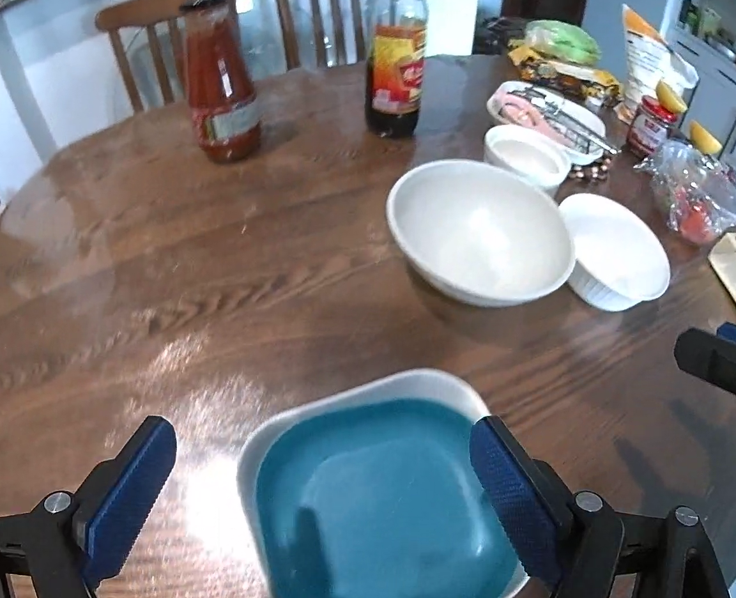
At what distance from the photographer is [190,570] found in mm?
171

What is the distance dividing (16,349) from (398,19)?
0.47 m

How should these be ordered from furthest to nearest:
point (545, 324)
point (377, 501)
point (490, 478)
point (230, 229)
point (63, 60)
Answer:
point (63, 60) → point (230, 229) → point (545, 324) → point (377, 501) → point (490, 478)

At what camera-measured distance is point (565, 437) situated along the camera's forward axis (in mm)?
233

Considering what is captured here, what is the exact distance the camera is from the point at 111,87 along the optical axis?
3.275ft

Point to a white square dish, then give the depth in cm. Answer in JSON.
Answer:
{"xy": [392, 384], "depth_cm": 22.5}

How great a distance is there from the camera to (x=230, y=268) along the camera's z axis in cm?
30.5

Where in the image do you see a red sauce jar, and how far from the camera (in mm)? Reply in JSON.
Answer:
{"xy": [223, 84], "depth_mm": 323}

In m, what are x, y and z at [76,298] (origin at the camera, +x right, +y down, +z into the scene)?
(-0.255, -0.002, 0.279)

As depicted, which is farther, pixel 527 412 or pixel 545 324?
pixel 545 324

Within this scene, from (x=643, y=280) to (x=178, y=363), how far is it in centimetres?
38.8

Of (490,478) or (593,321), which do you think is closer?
(490,478)

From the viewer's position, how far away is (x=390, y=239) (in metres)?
0.33

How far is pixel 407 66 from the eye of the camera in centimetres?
35.1

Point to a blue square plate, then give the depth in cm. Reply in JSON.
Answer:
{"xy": [379, 519], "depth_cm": 19.1}

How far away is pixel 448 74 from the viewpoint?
0.57 m

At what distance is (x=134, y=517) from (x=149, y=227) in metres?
0.33

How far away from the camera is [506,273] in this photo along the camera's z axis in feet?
1.00

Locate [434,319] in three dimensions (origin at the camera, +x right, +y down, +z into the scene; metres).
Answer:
(0.048, 0.015, 0.285)

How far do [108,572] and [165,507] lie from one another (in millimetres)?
169

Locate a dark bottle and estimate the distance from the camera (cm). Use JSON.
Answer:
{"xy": [395, 59], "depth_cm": 34.2}
